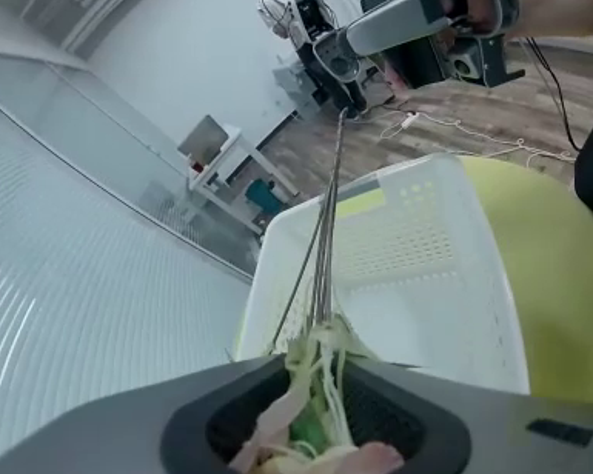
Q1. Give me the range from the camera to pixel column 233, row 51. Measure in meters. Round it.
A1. About 2.71 m from the camera.

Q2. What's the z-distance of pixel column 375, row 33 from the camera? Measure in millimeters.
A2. It's 124 mm away.

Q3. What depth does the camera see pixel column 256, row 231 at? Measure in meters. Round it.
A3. It's 2.22 m away.

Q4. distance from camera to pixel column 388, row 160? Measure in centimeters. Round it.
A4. 165 cm, roughly.

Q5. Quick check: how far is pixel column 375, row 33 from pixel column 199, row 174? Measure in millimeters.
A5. Roughly 1869 mm.

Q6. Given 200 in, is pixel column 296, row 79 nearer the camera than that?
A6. Yep.

